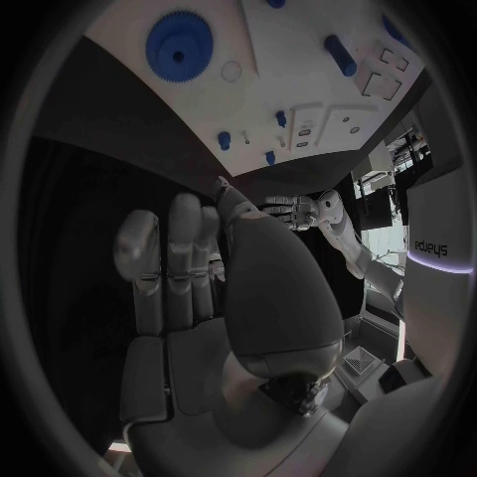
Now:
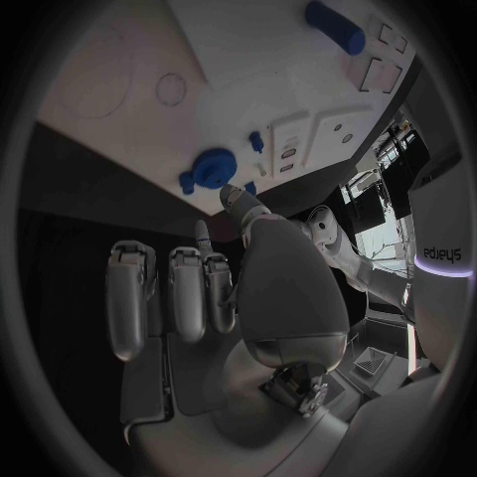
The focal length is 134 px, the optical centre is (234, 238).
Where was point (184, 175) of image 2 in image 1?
[223, 134]
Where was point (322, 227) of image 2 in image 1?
[328, 205]
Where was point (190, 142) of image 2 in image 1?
[234, 109]
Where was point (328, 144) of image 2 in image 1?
[338, 131]
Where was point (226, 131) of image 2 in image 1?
[260, 107]
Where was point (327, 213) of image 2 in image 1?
[334, 193]
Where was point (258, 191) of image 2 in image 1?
[277, 161]
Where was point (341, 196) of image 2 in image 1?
[352, 188]
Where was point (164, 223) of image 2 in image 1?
[192, 176]
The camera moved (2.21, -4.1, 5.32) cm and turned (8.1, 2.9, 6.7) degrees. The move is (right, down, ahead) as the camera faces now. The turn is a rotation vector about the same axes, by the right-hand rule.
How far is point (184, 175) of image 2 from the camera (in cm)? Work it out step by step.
Same point in image 1: (223, 134)
Lens distortion: too large to triangulate
Depth by eye: about 15.9 cm
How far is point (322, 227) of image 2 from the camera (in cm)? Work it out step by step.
Same point in image 1: (328, 205)
Lens distortion: too large to triangulate
Depth by eye: about 31.7 cm
